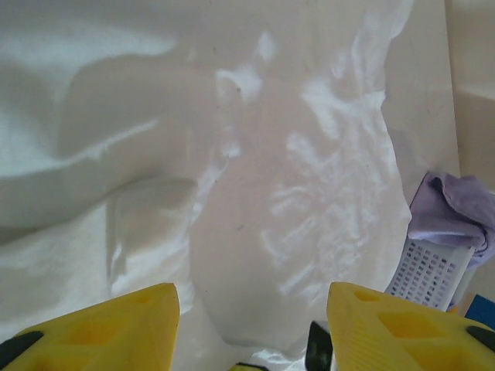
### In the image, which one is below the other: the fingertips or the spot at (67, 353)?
the spot at (67, 353)

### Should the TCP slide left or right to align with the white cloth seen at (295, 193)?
right

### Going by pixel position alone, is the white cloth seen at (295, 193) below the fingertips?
no

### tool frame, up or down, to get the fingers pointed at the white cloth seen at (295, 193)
down

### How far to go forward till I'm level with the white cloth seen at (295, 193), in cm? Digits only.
15.7

